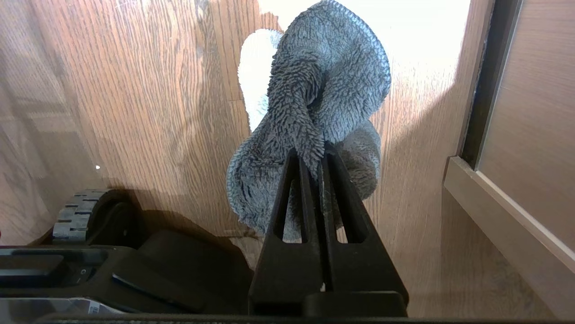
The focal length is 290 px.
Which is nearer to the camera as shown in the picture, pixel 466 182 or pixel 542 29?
pixel 542 29

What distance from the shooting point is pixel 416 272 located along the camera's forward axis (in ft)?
1.935

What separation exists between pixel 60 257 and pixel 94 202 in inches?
3.74

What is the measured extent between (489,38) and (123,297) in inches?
22.23

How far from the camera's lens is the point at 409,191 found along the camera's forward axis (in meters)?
0.503

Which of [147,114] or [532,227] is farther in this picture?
[147,114]

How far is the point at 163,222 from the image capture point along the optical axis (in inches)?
21.45

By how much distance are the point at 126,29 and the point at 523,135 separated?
1.727 ft

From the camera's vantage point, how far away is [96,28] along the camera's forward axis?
39.4cm

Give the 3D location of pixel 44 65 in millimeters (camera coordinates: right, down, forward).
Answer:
(-356, -144, 418)

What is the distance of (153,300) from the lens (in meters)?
0.353

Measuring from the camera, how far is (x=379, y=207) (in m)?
0.522

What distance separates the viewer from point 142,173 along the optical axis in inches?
19.63

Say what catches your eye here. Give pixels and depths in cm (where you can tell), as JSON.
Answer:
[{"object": "cloth", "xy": [324, 89]}, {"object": "floor", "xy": [134, 89], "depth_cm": 43.2}]

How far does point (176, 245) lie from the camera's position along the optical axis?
502mm

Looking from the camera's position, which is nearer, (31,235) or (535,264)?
(535,264)

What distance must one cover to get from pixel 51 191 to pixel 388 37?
24.57 inches

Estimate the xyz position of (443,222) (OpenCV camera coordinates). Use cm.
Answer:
(28.8, 10.9, 53.2)
